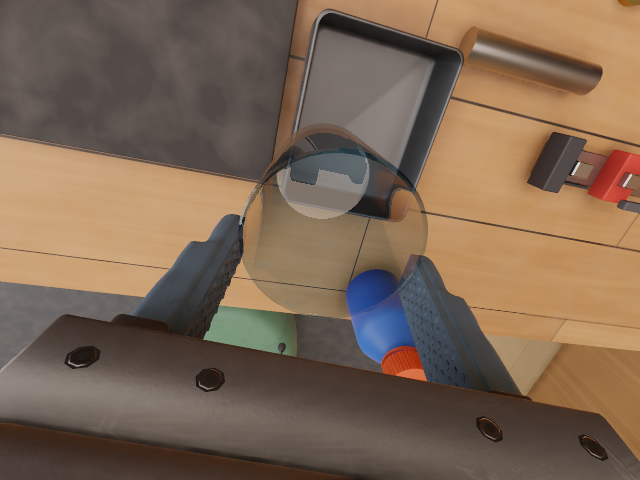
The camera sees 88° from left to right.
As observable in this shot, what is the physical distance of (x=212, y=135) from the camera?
306mm

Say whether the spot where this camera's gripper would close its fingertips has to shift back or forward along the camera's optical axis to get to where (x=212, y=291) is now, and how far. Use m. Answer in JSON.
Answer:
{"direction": "back", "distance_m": 0.051}

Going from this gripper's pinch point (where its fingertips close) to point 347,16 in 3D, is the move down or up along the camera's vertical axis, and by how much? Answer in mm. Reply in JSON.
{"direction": "up", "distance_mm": 167}

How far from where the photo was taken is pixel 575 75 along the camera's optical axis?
0.984ft

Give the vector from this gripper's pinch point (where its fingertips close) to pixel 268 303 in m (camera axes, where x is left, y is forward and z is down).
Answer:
(0.067, 0.262, 0.073)

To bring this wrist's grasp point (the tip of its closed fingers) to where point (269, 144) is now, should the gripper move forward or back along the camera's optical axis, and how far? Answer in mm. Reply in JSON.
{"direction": "forward", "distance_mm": 163}

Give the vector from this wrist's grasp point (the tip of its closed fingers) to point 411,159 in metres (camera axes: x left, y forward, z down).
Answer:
(-0.085, 0.167, -0.084)

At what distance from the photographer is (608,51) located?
0.320m

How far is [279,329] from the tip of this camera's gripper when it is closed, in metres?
1.049

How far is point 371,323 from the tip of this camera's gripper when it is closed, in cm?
20.5

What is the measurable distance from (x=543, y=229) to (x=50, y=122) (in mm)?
529

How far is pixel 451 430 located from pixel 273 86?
29.6cm

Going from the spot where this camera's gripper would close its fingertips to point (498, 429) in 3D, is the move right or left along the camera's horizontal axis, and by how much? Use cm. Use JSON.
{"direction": "right", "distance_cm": 3.0}

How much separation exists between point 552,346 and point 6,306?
2347 mm

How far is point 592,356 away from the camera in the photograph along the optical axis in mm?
1486

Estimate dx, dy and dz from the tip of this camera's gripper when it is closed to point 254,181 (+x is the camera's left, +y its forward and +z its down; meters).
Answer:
(0.070, 0.190, -0.067)

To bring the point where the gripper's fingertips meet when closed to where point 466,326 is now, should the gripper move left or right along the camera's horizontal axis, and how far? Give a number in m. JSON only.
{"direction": "right", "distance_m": 0.045}

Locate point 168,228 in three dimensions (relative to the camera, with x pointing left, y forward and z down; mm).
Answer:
(163, 356, -12)

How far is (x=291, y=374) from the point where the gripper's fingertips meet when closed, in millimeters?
94

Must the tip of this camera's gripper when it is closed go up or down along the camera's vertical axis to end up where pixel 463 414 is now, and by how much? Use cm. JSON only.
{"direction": "down", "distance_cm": 2.6}
